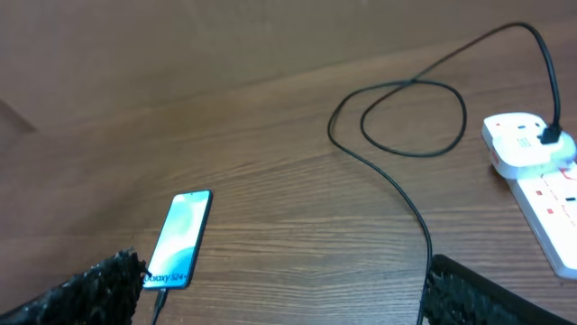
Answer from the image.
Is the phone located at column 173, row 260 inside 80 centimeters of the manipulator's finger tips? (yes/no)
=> yes
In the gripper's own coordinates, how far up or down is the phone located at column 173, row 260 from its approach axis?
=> 23.2 centimeters down
